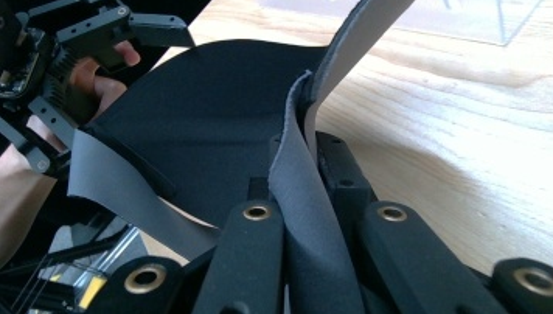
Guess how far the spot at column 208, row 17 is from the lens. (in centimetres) ~50.1 centimetres
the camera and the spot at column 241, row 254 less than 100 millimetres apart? Yep
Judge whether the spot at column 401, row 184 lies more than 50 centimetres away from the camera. Nope
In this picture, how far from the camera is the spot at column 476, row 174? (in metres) ~0.183 metres
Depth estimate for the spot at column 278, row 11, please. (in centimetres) ~39.1 centimetres
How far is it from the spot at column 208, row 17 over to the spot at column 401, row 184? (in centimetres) ~41.2 centimetres
